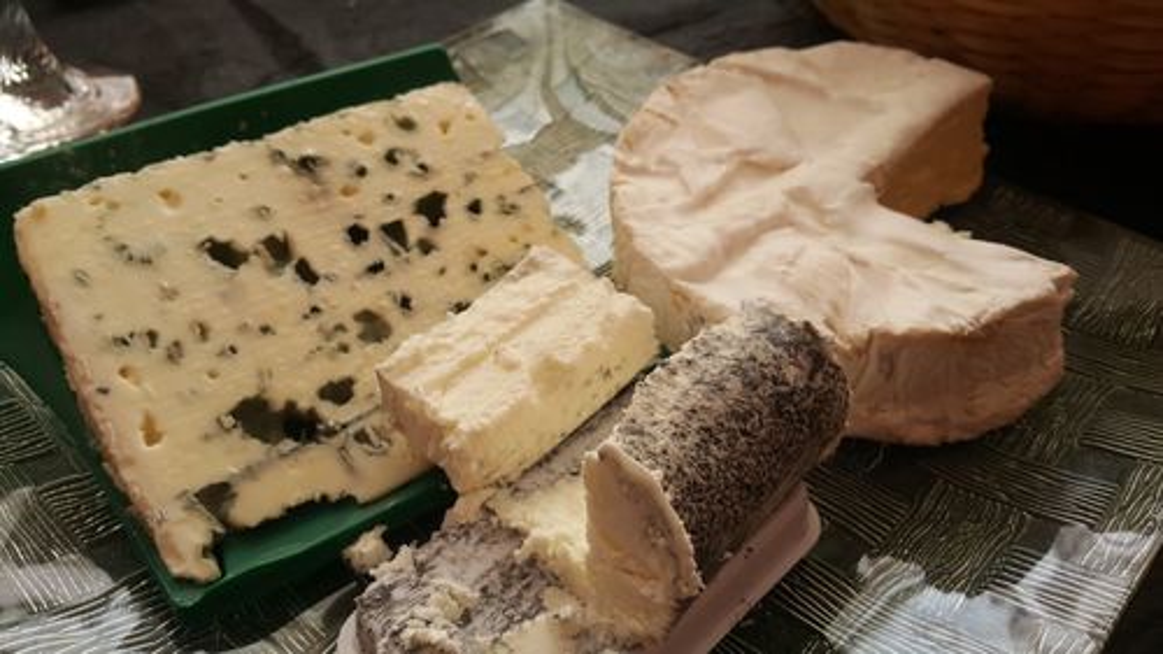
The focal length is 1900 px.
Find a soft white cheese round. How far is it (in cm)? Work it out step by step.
Position in the image: (840, 231)
Edges: (650, 101), (1059, 375)
Span in the image = √((1059 − 650)² + (375 − 101)²) = 492 px
Physical span ≈ 11.0 cm
Depth = focal length × physical span / span in the image = 1900 × 11.0 / 492 = 42.5 cm
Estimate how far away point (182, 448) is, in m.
0.384
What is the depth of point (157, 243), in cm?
40.8
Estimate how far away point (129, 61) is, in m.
0.552
